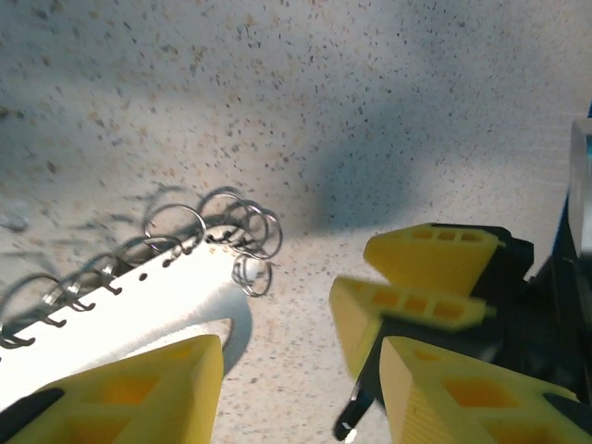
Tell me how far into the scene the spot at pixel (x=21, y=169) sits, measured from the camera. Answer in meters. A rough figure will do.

Around 0.11 meters.

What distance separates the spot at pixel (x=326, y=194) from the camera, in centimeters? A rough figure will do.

Close to 20 centimeters.

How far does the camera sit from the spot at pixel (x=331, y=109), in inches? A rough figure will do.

Roughly 7 inches from the viewpoint.

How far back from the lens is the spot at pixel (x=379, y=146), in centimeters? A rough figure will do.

Around 22 centimeters.

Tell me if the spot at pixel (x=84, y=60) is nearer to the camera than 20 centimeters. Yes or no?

yes

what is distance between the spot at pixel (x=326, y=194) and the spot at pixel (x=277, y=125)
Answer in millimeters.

51 millimeters or so.

